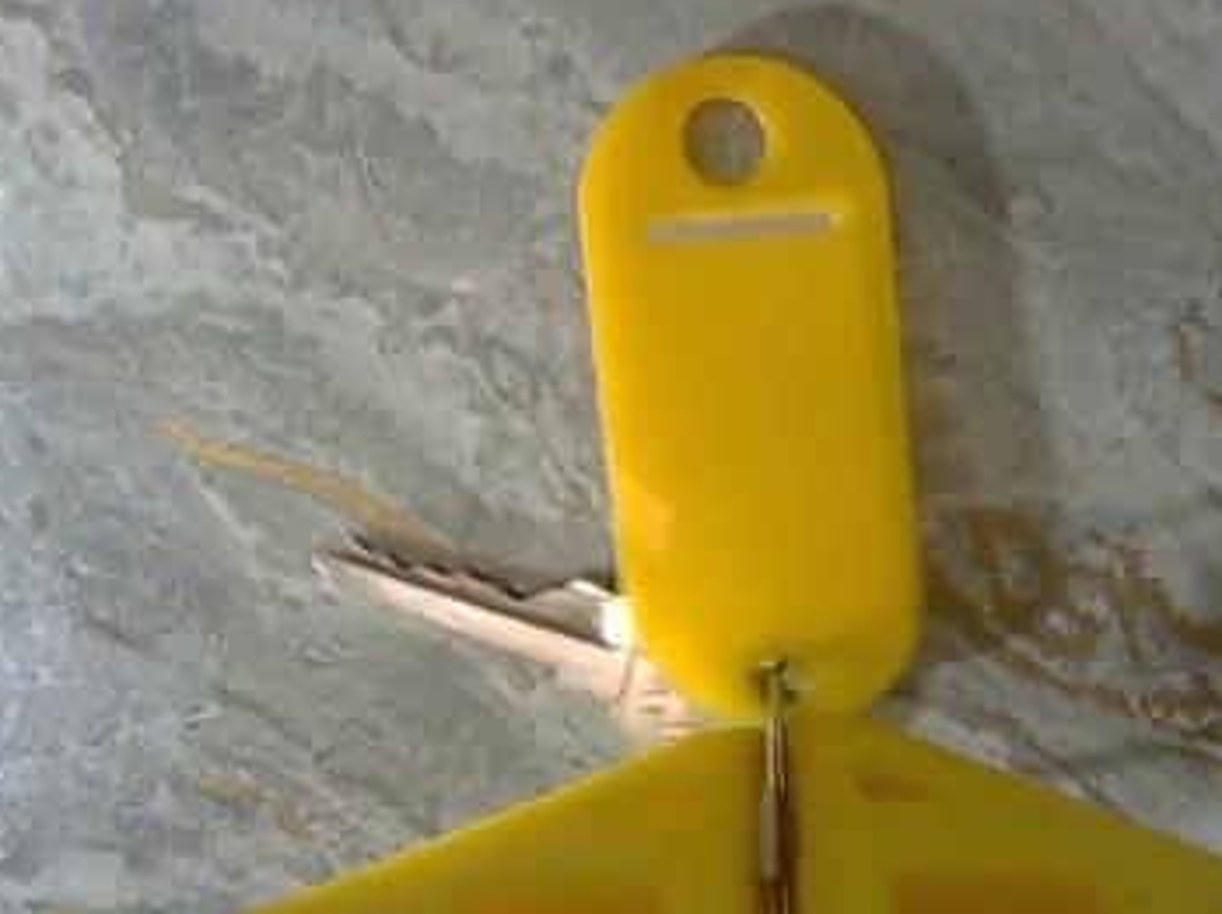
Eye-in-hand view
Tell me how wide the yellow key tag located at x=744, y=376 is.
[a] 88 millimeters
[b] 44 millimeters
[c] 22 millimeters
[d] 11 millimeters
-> [c]
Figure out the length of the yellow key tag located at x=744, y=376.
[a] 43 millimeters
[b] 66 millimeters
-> [a]
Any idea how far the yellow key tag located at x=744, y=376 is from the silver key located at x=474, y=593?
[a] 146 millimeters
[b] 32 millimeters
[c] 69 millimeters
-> [b]
